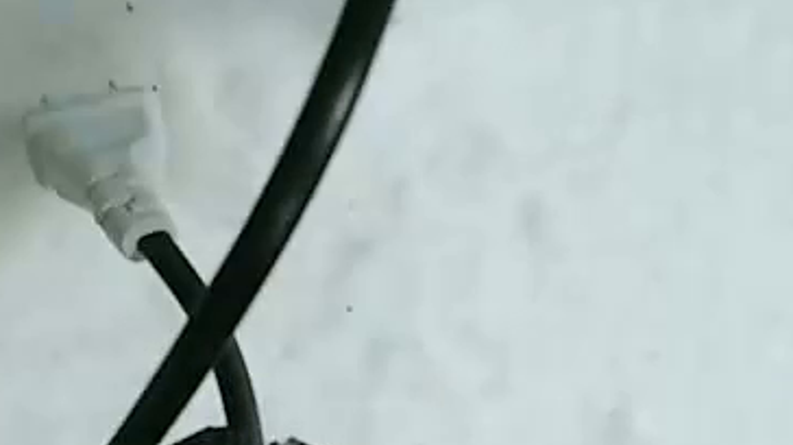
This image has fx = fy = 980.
true width of the small white two-prong plug: 0.023 metres
